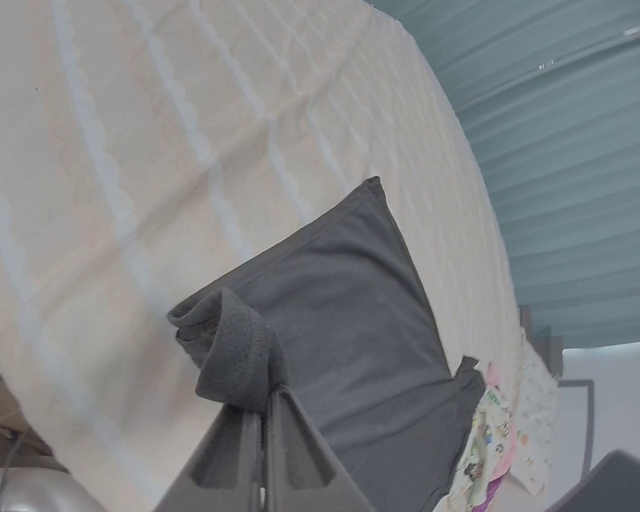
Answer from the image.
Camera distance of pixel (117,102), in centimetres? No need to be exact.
Close to 13 cm.

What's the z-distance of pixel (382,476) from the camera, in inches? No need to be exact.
Somewhere near 10 in.

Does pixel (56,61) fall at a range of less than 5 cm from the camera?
no

